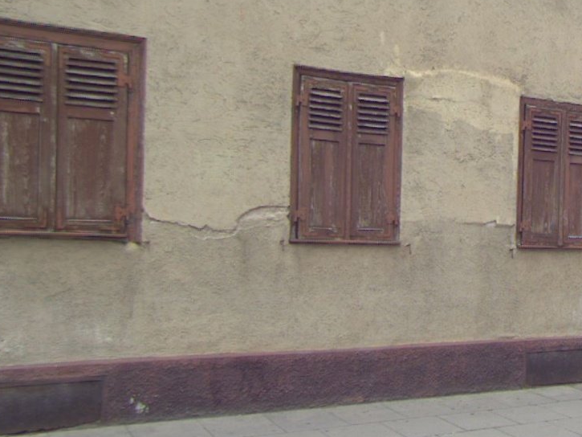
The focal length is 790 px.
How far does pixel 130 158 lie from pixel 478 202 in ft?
9.90

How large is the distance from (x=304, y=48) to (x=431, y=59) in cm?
117

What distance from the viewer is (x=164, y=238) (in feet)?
20.8

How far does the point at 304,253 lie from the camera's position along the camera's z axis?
21.9 feet

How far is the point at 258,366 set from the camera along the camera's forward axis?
21.4 ft

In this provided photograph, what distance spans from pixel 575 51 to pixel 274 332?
401 centimetres

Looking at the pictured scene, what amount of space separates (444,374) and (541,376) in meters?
1.08

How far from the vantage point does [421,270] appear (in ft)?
22.9

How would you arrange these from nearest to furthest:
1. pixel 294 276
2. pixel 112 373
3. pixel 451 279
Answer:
pixel 112 373, pixel 294 276, pixel 451 279

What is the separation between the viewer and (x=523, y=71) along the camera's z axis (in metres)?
7.36

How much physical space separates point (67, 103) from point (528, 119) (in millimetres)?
3957

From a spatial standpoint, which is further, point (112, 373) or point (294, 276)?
point (294, 276)

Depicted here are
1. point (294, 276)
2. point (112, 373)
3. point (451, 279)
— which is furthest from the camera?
point (451, 279)

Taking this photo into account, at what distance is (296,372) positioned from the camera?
667 cm

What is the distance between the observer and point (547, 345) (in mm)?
7379

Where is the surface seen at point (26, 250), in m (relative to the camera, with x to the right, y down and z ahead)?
(-1.80, 0.22, 6.15)

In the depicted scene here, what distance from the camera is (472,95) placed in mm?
7137

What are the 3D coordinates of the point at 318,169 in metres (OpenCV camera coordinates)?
(0.24, -0.40, 6.75)

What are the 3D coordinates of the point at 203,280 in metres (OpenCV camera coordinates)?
(-0.65, 0.47, 6.46)

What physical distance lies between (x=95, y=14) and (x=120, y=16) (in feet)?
0.59

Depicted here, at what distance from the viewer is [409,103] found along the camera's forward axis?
6968mm

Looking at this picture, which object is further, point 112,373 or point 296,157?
point 296,157
